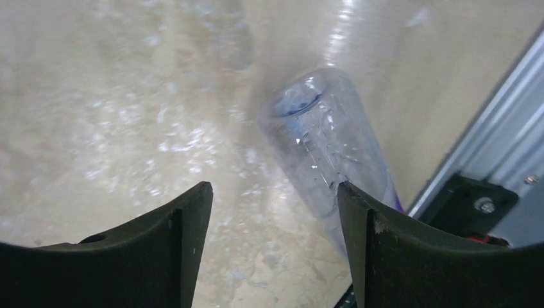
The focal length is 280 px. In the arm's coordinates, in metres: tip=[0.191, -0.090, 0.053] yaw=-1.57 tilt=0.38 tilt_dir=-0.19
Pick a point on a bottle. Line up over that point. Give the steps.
Bottle: at (314, 125)
Where the gripper would land: (269, 147)
Gap right in the image ≈ 0.029 m
Gap up in the image ≈ 0.016 m
Image right, in the arm's axes = (cos(yaw), sin(yaw)) = (cos(-1.57), sin(-1.57)) = (0.001, -1.000)
Image up, in the arm's axes = (-sin(yaw), cos(yaw)) = (1.000, 0.001)
Move = gap right · image right + gap up · image up = 0.029 · (0.001, -1.000) + 0.016 · (1.000, 0.001) = (0.016, -0.029) m
New position = tip + move = (0.191, -0.090) + (0.016, -0.029) = (0.207, -0.119) m
Distance to move = √(0.016² + (-0.029)²) = 0.033 m
Lined up to begin with (within 0.02 m)? 0.033 ≥ 0.02, so no
